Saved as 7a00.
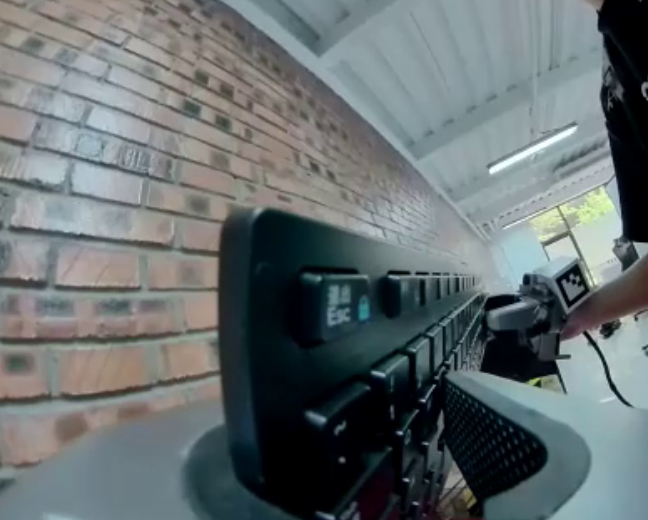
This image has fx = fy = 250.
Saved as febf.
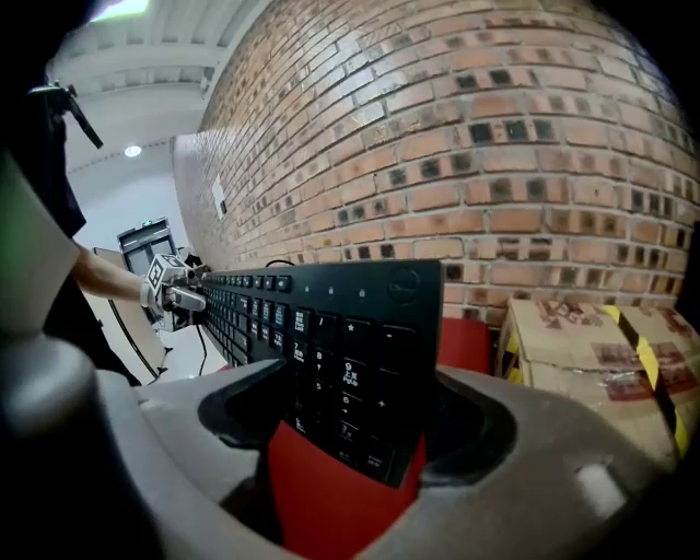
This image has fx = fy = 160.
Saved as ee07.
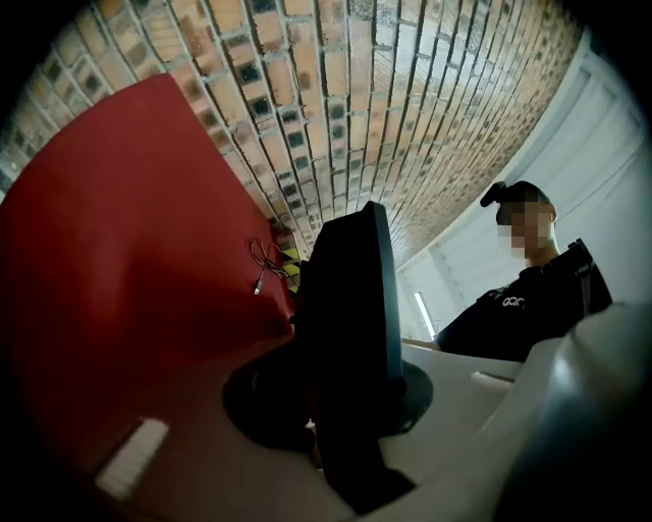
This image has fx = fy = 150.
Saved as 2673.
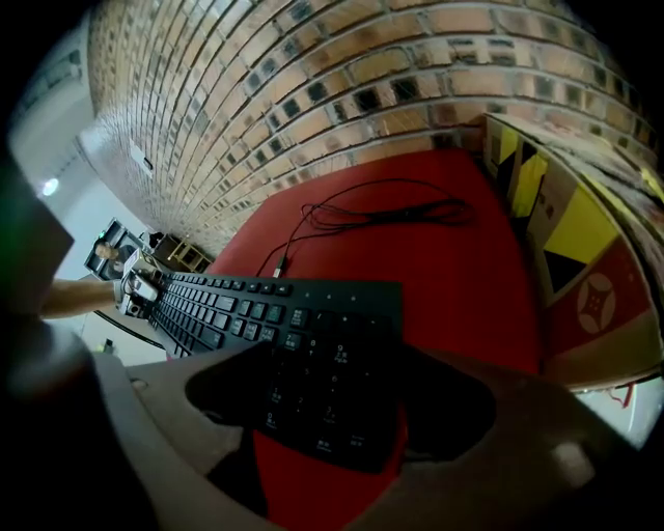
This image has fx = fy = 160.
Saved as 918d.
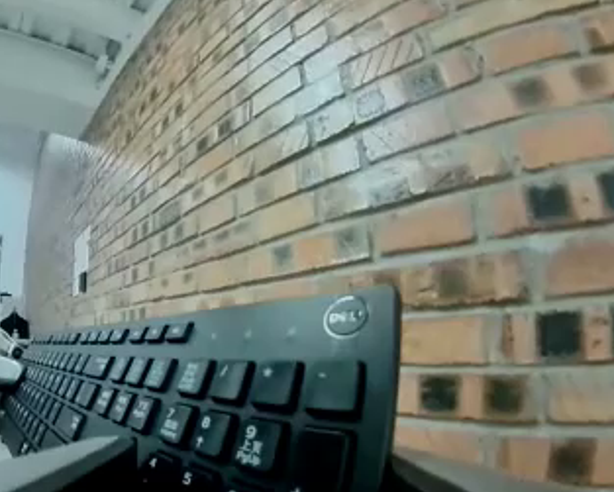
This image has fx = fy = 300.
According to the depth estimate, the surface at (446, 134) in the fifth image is 0.34 meters from the camera.
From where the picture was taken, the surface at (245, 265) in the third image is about 0.30 meters away.
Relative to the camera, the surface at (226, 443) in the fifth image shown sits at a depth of 0.09 meters.
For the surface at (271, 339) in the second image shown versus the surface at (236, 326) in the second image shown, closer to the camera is the surface at (271, 339) in the second image shown.
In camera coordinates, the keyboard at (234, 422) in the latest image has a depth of 0.09 meters.
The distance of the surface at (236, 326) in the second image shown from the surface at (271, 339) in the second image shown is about 0.06 meters.
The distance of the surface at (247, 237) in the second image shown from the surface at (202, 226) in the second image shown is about 1.72 meters.
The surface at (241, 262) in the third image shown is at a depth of 0.29 meters.
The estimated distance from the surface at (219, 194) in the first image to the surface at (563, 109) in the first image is 3.70 meters.
